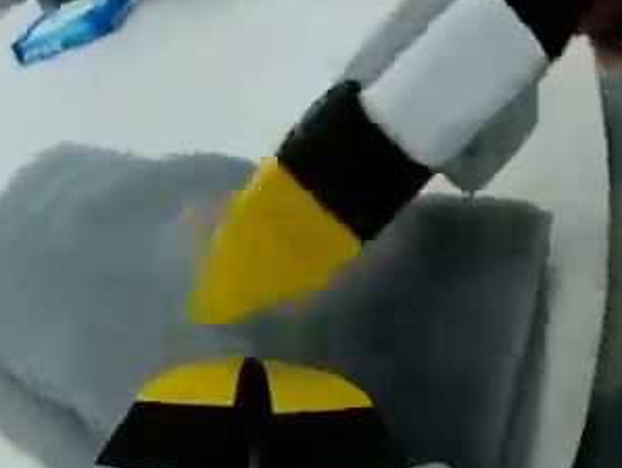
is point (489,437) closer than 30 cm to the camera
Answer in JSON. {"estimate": true}
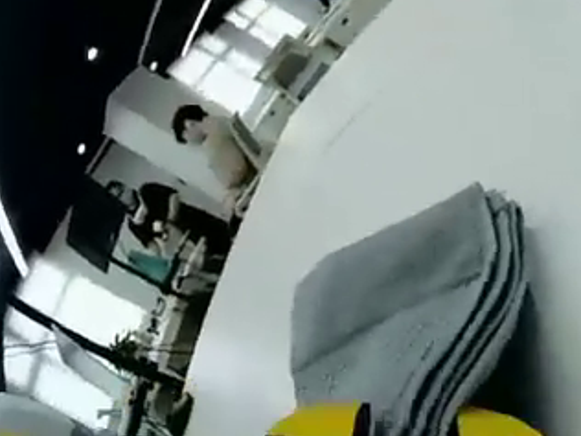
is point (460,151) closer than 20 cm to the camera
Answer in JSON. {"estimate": false}
